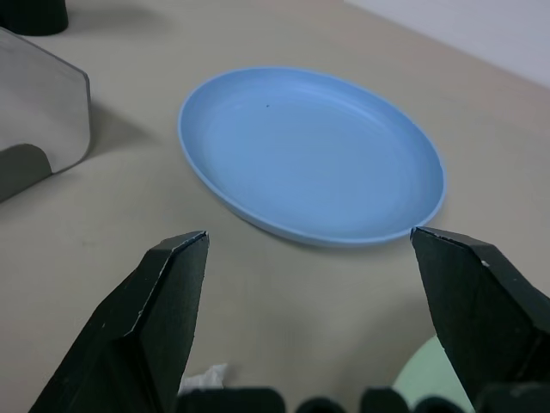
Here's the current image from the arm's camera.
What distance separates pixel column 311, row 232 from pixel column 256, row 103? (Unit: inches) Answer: It's about 5.2 in.
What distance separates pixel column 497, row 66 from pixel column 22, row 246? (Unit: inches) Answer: It's about 24.3 in.
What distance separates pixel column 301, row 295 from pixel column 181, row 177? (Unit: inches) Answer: It's about 4.1 in.
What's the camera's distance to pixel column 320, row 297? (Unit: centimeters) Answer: Close to 17.9 cm.
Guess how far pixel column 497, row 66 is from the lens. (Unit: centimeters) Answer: About 50.1 cm.
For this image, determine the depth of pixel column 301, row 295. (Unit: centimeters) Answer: I'd estimate 17.8 cm.
